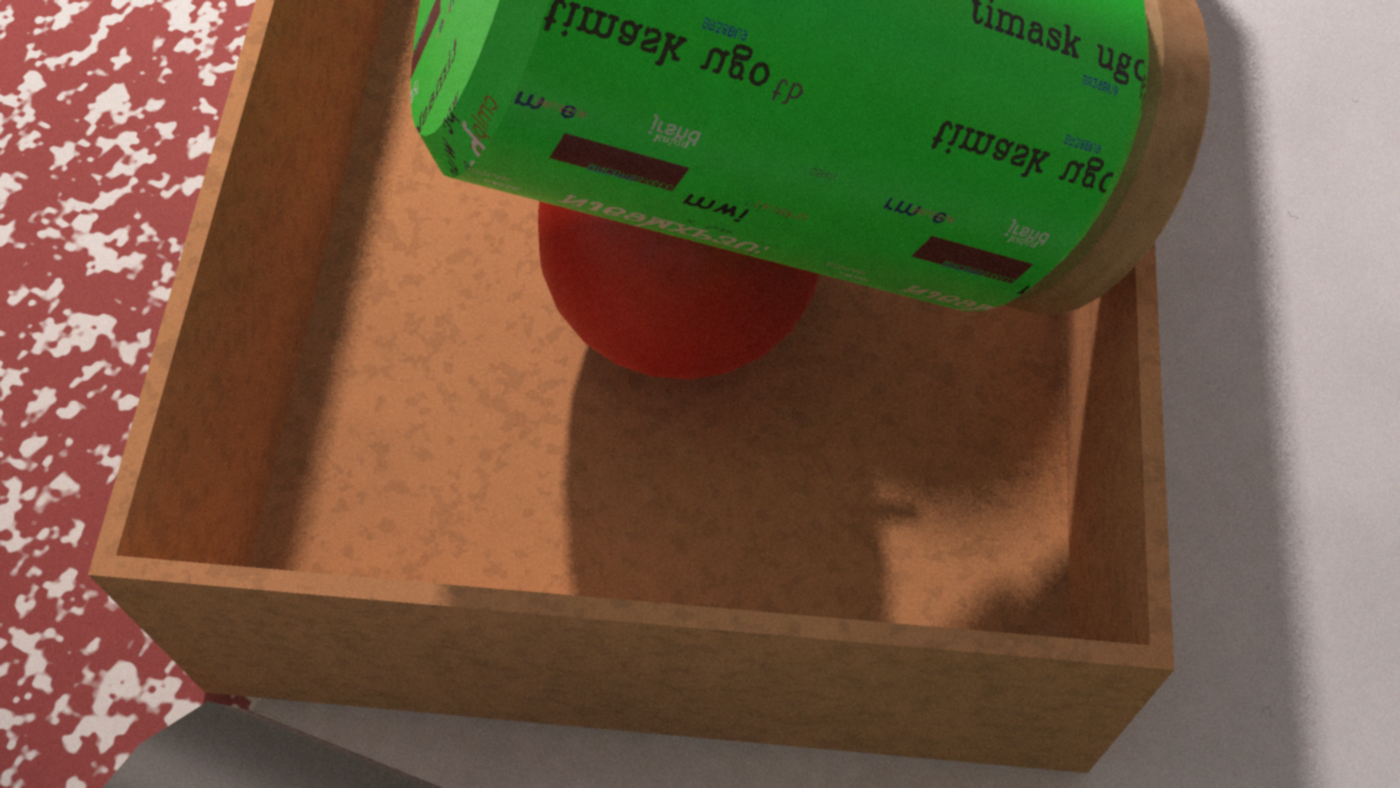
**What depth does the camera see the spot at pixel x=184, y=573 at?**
The depth is 29.2 cm.

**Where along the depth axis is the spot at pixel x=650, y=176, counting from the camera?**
That's 26.8 cm.

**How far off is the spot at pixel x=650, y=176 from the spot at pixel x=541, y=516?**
Somewhere around 13.0 cm.

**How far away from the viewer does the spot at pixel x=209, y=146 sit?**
43.0 cm or so.

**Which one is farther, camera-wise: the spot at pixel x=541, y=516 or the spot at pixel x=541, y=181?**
The spot at pixel x=541, y=516, by depth.

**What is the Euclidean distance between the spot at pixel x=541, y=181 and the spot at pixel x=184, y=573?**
The distance is about 10.1 cm.

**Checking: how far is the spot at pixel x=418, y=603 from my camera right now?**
It's 28.9 cm away.

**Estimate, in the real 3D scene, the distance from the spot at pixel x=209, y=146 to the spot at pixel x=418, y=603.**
They're about 19.5 cm apart.

